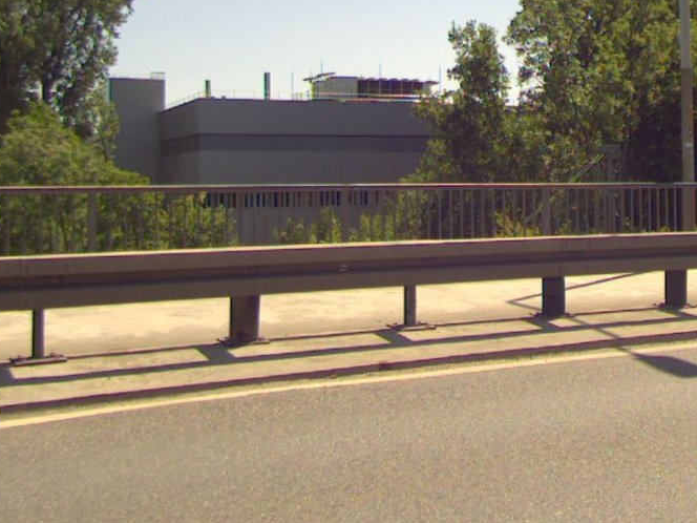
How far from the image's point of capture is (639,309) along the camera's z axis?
8.53 meters

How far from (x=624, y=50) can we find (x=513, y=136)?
9.58 meters

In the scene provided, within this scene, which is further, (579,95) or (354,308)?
(579,95)

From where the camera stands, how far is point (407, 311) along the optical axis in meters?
8.07

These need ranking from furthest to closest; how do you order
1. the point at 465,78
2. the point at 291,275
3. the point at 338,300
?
1. the point at 465,78
2. the point at 338,300
3. the point at 291,275

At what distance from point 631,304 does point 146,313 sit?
3996 mm

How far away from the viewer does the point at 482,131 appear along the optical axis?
153 ft

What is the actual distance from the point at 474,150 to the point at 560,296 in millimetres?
37927

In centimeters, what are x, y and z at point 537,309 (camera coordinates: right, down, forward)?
(155, 38, 833)

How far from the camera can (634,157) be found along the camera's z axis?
1839 inches

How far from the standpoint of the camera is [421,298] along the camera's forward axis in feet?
29.9

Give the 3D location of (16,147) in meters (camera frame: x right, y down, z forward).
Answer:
(-16.70, -5.65, 54.44)

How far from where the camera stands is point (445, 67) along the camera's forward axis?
147 ft

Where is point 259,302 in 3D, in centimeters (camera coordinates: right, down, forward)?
(-72, 32, 888)

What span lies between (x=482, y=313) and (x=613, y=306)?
1.25 metres

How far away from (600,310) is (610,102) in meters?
38.6

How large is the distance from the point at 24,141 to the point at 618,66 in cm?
2998

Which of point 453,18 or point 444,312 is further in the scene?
point 453,18

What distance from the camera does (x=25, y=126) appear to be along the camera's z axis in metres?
55.3

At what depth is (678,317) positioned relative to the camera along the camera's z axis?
27.0ft

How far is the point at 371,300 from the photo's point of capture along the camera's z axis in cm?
902

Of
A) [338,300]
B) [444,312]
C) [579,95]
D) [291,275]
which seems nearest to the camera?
[291,275]

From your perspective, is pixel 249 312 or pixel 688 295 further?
pixel 688 295
